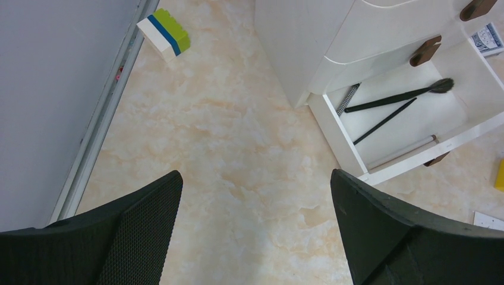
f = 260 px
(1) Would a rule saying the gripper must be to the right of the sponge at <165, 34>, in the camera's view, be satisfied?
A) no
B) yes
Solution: B) yes
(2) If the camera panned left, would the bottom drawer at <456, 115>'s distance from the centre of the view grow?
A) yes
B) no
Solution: A) yes
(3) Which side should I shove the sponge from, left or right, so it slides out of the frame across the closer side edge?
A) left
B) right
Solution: B) right
